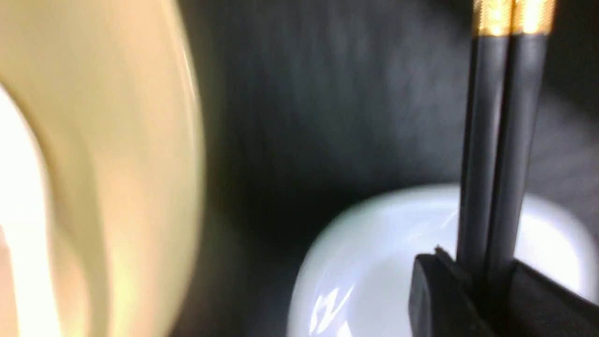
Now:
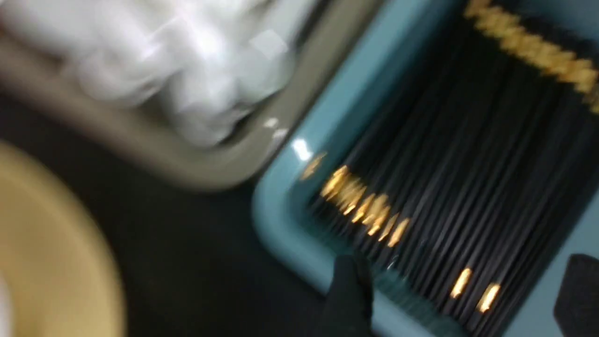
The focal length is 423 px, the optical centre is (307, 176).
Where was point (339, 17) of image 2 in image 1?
out of view
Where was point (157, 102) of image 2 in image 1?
out of view
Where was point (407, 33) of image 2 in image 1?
out of view
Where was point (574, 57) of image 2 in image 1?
out of view
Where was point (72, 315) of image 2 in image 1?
[137, 132]
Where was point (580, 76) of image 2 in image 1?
out of view
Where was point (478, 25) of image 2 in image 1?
out of view
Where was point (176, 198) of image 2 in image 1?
out of view
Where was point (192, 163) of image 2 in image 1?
out of view
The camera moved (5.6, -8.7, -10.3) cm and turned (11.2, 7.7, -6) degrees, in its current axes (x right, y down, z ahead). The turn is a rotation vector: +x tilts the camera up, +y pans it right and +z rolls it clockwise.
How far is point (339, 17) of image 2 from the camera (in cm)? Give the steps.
In image 1: out of view, so can't triangulate
Depth by eye ≈ 23.6 cm
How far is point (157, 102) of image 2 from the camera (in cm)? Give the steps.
In image 1: out of view, so can't triangulate
Depth by eye ≈ 26.7 cm
